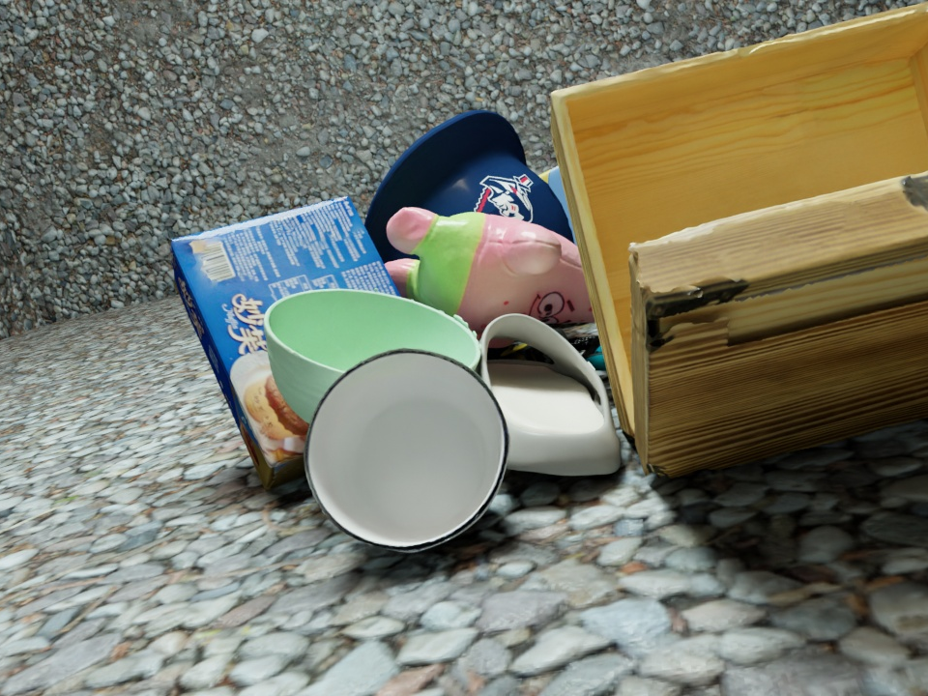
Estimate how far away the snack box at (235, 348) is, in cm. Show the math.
Endpoints: (190, 235), (296, 476)
Physical span ≈ 21.6 cm
Apparent span = √((296 − 190)² + (476 − 235)²) = 263 px
Focal length ≈ 890 px
Distance from the camera = focal length × physical span ÷ apparent span = 890 × 21.6 ÷ 263 = 73.1 cm
